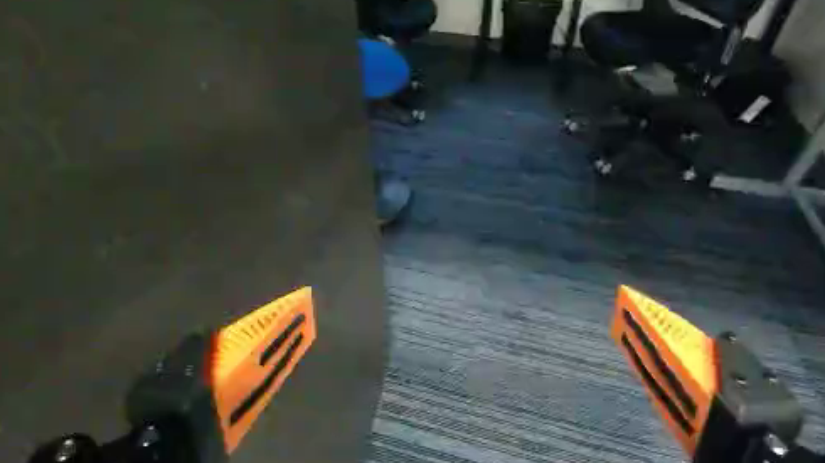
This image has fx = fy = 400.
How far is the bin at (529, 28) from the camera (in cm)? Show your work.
True span ≈ 31.8 cm
Edge pixels: (502, 28), (553, 28)
Apparent span = 553 - 502 = 51 px
Distance from the camera = focal length * true span / apparent span = 400 * 31.8 / 51 = 249.4 cm
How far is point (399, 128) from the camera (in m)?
1.994
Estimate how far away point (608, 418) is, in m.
0.969
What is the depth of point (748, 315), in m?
1.201
